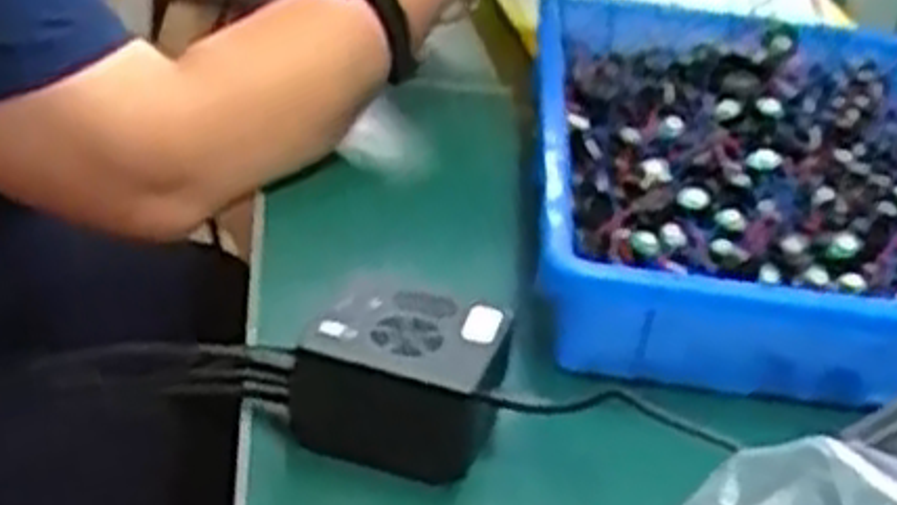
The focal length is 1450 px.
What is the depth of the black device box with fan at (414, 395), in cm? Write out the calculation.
Edges: (294, 362), (497, 410)
Real span ≈ 9.0 cm
Apparent span = sqrt((497 - 294)^2 + (410 - 362)^2) = 209 px
Distance from the camera = focal length * real span / apparent span = 1450 * 9.0 / 209 = 62.4 cm
